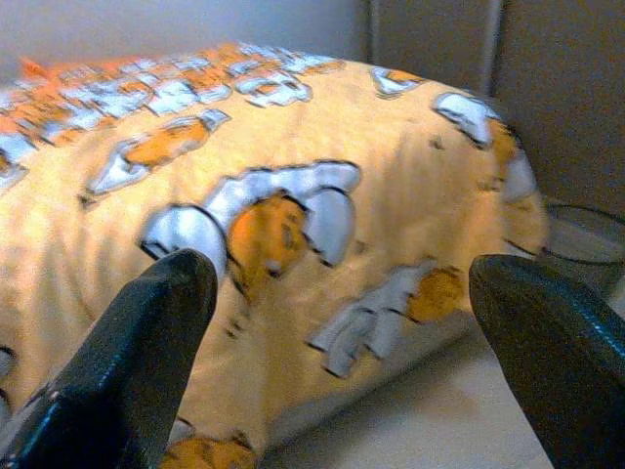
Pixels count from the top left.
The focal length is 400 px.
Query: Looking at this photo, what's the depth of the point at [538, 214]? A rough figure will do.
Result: Roughly 806 mm.
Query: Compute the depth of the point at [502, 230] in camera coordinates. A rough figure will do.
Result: 683 mm, roughly.
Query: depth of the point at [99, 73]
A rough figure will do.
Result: That's 1238 mm.
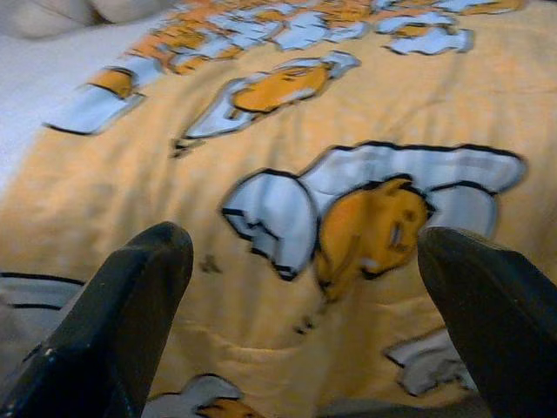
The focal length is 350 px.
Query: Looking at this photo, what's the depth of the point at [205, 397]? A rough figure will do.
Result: Roughly 471 mm.
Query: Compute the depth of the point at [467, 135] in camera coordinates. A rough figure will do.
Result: 360 mm, roughly.
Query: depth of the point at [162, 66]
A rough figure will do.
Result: That's 606 mm.
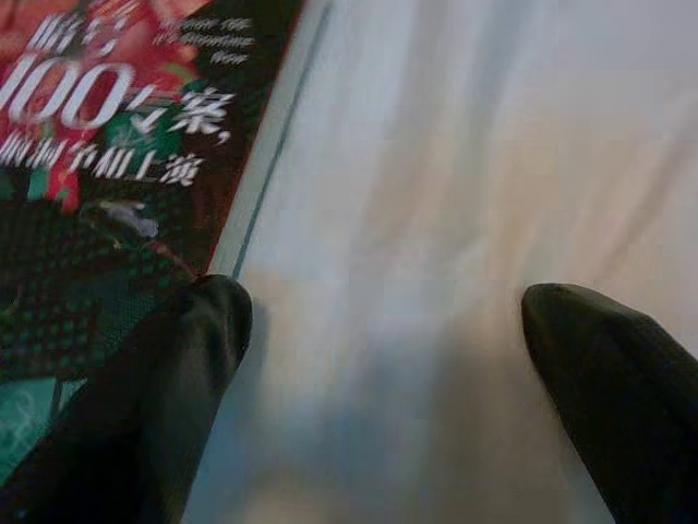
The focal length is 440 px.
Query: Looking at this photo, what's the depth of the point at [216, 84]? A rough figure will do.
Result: Roughly 128 mm.
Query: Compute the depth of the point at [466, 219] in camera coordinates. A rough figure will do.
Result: 114 mm, roughly.
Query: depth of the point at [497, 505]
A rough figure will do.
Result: That's 90 mm.
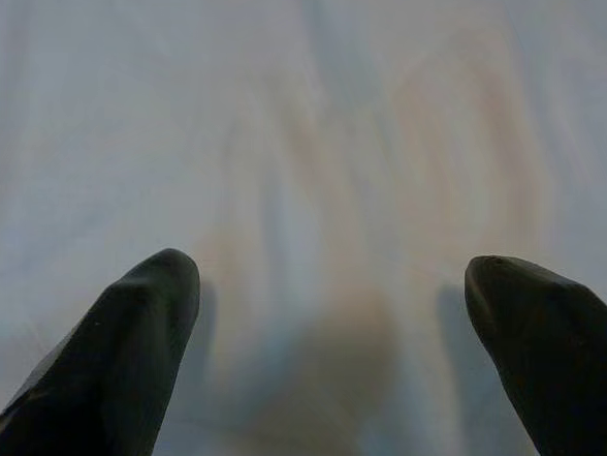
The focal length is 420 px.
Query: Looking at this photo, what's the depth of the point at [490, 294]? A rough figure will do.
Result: Roughly 91 mm.
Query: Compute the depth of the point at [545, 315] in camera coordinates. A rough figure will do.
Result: 73 mm, roughly.
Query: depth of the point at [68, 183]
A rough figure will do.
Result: That's 147 mm.
